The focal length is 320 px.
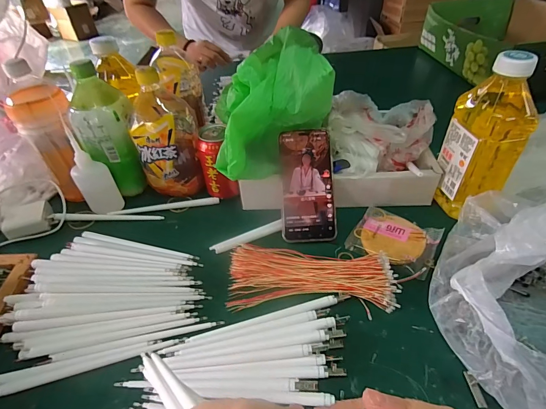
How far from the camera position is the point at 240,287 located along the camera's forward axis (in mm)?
422

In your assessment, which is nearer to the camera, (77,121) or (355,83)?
(77,121)

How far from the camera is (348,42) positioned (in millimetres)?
2441

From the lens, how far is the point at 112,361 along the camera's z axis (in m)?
0.357

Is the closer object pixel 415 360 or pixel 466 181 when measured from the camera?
pixel 415 360

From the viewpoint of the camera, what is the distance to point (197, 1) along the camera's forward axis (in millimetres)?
1057

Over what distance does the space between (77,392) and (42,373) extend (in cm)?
4.9

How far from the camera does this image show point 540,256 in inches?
12.76

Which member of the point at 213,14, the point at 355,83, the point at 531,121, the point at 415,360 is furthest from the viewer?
the point at 355,83

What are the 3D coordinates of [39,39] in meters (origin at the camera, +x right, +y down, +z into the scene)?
(-0.514, -0.364, 0.715)

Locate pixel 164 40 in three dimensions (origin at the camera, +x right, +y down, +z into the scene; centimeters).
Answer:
(-17.4, -26.3, 52.1)

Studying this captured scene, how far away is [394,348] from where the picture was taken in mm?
355

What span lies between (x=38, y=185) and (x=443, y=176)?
27.07 inches

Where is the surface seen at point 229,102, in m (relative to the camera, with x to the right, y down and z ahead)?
(-0.058, -0.136, 0.431)

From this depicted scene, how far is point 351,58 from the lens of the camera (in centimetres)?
114.9

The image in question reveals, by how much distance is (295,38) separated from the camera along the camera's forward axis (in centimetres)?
39.9

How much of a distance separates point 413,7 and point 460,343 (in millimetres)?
2476

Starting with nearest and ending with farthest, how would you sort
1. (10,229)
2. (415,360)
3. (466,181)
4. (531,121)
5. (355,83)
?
(415,360), (531,121), (466,181), (10,229), (355,83)

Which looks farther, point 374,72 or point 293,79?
point 374,72

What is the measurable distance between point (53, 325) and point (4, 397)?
76 millimetres

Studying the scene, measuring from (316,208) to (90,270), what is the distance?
318 mm

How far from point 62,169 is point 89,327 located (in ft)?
0.944

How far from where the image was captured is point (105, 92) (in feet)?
1.619
